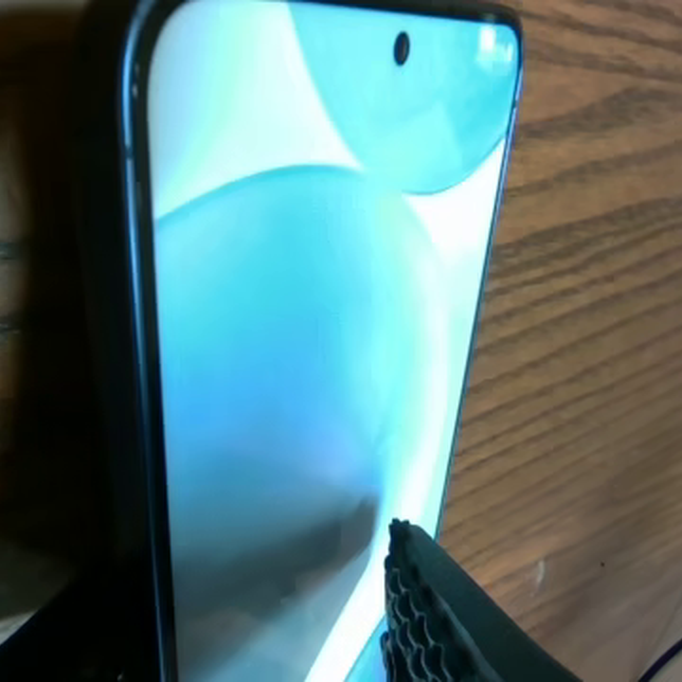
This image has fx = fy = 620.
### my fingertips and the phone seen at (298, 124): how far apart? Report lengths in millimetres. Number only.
64

